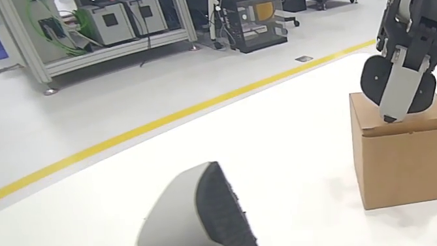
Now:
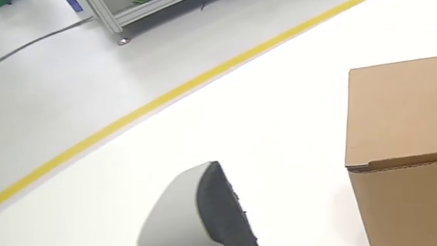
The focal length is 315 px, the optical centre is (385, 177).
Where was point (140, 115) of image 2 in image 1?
[67, 165]
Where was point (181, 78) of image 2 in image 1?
[116, 130]
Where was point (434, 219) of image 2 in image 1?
[405, 172]
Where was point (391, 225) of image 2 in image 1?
[380, 176]
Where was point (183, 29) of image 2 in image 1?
[120, 83]
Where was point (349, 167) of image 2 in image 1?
[364, 131]
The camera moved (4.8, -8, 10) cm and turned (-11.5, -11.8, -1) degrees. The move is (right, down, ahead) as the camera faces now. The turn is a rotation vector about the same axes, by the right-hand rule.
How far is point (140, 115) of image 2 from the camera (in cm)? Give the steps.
Match in image 1: (67, 165)
Lens distortion: too large to triangulate
Depth ≈ 161.7 cm
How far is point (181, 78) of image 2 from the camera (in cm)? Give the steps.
Match in image 1: (116, 130)
Lens distortion: too large to triangulate
Depth ≈ 181.6 cm
